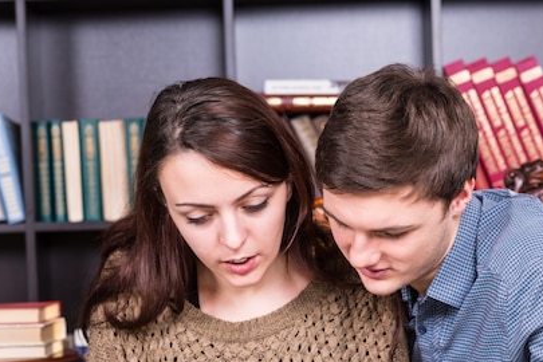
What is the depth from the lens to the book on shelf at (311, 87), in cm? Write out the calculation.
Edges: (262, 87), (344, 87)
Physical size across the view: about 20.2 cm
Size in pixels = 344 - 262 = 82 px
Focal length: about 1020 px
Distance = focal length * physical size / size in pixels = 1020 * 20.2 / 82 = 251.3 cm
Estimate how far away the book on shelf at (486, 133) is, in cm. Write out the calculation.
Edges: (452, 62), (502, 186)
Physical size across the view: about 33.0 cm
Size in pixels = sqrt((502 - 452)^2 + (186 - 62)^2) = 134 px
Distance = focal length * physical size / size in pixels = 1020 * 33.0 / 134 = 251.2 cm
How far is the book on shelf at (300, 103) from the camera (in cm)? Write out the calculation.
Edges: (264, 99), (337, 99)
Physical size across the view: about 17.7 cm
Size in pixels = 337 - 264 = 73 px
Distance = focal length * physical size / size in pixels = 1020 * 17.7 / 73 = 247.3 cm
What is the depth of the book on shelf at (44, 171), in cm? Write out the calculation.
Edges: (39, 121), (46, 221)
Physical size across the view: about 25.9 cm
Size in pixels = sqrt((46 - 39)^2 + (221 - 121)^2) = 100 px
Distance = focal length * physical size / size in pixels = 1020 * 25.9 / 100 = 264.2 cm
